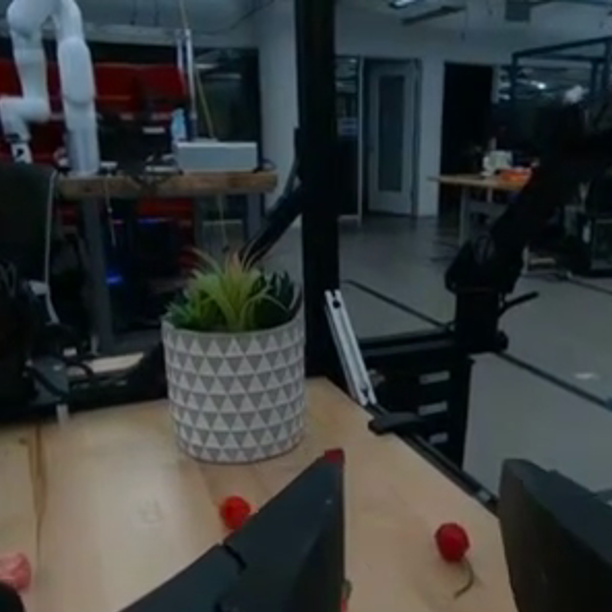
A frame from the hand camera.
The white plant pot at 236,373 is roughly 13 cm across.
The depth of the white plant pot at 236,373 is 59 cm.
